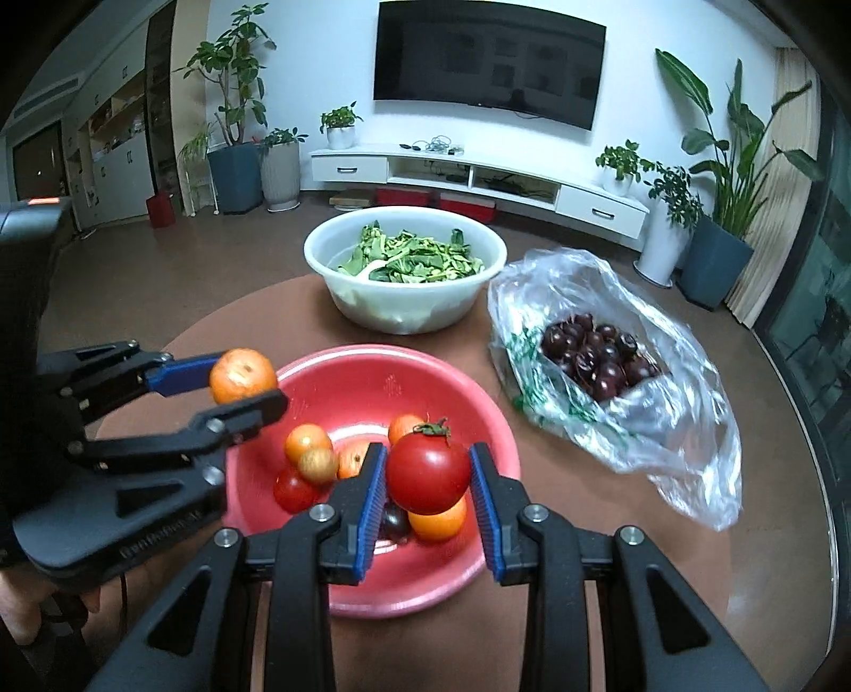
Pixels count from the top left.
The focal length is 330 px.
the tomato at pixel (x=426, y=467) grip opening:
0.03 meters
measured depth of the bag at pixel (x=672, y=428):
0.22 meters
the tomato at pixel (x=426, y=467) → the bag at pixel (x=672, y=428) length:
0.24 meters
